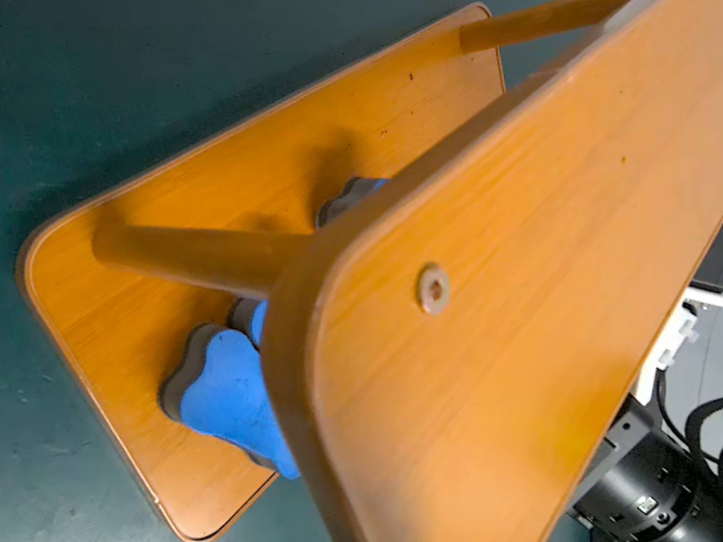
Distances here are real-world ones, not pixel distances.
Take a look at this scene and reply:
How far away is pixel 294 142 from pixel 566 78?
14.3cm

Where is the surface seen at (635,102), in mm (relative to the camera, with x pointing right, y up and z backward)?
(70, 40, -150)

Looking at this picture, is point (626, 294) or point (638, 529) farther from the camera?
point (638, 529)

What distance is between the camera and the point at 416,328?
0.09 metres

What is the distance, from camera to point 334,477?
0.08m

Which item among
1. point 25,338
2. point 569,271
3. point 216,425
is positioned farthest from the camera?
point 216,425

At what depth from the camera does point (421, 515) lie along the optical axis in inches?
3.66

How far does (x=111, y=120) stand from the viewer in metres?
0.19

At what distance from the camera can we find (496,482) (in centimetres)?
11.1

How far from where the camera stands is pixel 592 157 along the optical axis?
5.22 inches

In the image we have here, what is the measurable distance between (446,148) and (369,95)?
184mm

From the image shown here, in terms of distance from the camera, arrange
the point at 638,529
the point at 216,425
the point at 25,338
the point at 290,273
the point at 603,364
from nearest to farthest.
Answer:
1. the point at 290,273
2. the point at 603,364
3. the point at 25,338
4. the point at 216,425
5. the point at 638,529

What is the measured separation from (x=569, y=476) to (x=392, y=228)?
9.2 cm

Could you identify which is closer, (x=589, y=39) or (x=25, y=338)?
(x=589, y=39)

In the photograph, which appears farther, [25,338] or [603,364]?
[25,338]

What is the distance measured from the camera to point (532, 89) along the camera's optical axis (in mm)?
115

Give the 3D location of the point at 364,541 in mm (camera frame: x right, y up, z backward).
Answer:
(0, -40, -84)

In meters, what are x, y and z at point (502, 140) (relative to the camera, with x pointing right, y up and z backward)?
(0.025, 0.022, -0.103)

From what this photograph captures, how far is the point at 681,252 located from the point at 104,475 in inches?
8.48

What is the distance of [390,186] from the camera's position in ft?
0.30

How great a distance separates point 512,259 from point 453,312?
0.81 inches

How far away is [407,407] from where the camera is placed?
0.09 m

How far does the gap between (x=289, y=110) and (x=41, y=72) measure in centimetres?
9.7
